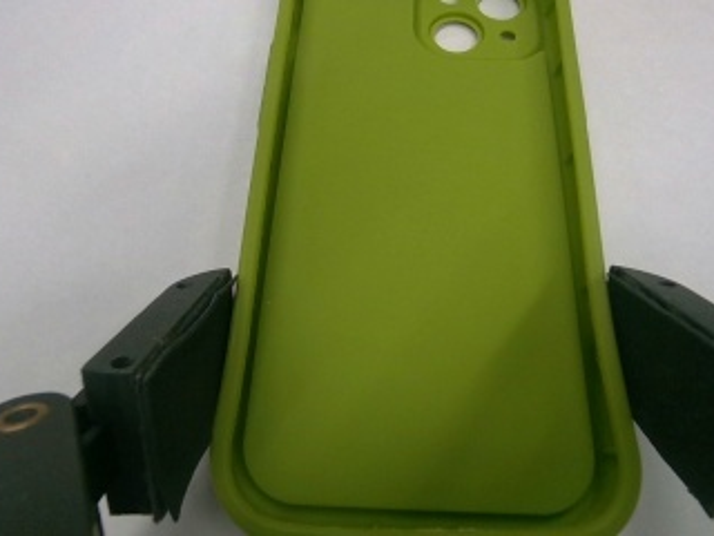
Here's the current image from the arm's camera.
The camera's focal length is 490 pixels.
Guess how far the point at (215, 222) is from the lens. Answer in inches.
Approximately 4.6 inches.
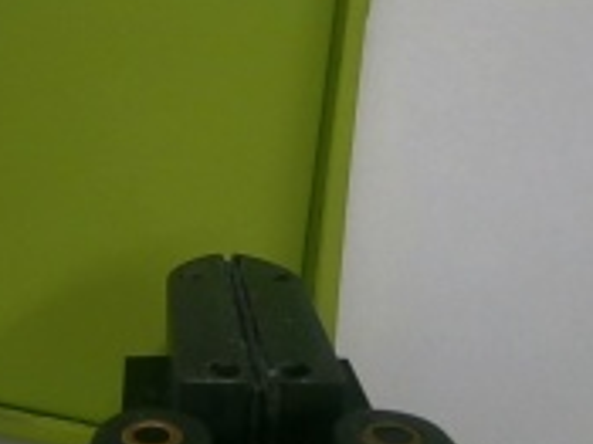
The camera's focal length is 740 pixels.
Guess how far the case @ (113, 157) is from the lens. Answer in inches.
Approximately 4.9 inches.
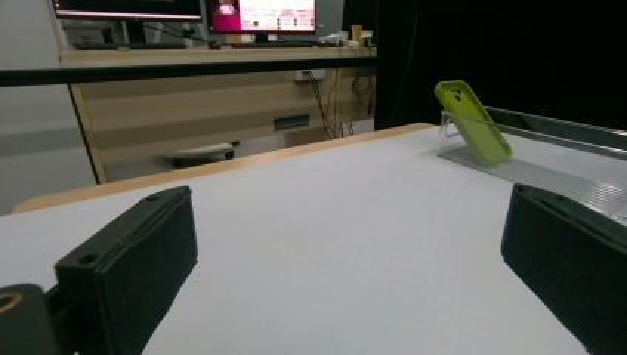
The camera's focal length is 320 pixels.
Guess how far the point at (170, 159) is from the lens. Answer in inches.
Approximately 81.1 inches.
